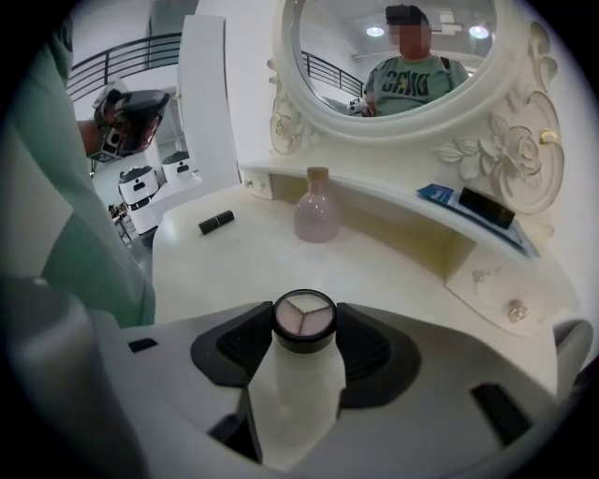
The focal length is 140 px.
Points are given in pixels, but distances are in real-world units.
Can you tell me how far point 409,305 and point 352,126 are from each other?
0.299 metres

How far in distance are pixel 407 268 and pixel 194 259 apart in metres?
0.320

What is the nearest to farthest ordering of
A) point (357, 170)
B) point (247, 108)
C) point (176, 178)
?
point (357, 170)
point (247, 108)
point (176, 178)

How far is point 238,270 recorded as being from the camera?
0.178 metres

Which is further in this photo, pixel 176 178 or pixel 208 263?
pixel 176 178

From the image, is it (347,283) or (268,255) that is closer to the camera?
(347,283)

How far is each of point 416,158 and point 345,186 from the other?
0.466ft

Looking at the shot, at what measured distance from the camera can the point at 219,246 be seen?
0.727 ft

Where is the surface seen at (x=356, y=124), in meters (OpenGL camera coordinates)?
(0.101, 0.206, -0.212)

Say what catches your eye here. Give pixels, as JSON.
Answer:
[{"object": "small round compact", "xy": [304, 317]}]

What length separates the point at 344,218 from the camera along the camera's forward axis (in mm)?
276

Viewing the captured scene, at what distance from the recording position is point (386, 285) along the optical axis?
146mm

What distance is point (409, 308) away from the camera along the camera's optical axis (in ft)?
0.391

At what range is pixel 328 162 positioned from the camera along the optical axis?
31.4 centimetres

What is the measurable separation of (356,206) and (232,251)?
0.859 feet

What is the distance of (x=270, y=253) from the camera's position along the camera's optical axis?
0.672 feet

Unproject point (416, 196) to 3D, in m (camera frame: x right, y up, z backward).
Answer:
(0.121, 0.041, -0.122)

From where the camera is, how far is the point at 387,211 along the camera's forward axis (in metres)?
0.240
